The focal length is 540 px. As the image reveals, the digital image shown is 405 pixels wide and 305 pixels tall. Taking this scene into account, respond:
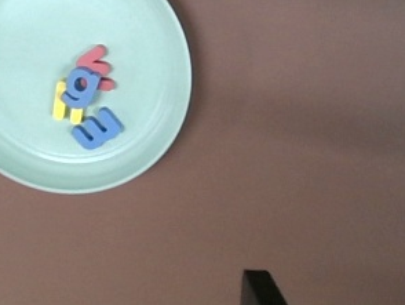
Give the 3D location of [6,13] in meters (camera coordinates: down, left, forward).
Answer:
(-0.107, 0.150, 0.386)

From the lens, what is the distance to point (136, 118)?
16.63 inches

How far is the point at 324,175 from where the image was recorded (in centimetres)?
44.9

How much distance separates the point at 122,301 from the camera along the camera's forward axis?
51.2 cm

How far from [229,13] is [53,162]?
0.614ft

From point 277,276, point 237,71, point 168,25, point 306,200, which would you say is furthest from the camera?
point 277,276

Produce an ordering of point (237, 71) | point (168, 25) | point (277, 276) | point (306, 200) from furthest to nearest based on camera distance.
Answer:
point (277, 276) > point (306, 200) > point (237, 71) > point (168, 25)

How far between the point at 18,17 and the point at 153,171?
16.7 cm

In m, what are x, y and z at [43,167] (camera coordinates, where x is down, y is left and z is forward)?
(0.013, 0.132, 0.434)

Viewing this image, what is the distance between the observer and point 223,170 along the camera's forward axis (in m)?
0.448

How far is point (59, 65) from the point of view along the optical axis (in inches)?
15.96

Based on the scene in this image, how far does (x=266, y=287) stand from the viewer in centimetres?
14.5

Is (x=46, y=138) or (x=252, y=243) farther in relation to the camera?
(x=252, y=243)

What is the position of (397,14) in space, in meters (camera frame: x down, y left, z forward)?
(-0.098, -0.136, 0.392)

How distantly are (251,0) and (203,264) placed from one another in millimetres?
235

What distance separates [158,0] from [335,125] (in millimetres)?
168

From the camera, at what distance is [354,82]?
414mm

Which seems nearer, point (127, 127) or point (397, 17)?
point (397, 17)

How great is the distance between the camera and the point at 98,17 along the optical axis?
38.8 centimetres

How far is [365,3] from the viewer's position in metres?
0.388

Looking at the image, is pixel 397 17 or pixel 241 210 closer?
pixel 397 17

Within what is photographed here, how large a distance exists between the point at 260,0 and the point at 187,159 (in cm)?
13.9

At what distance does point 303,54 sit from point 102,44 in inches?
5.91
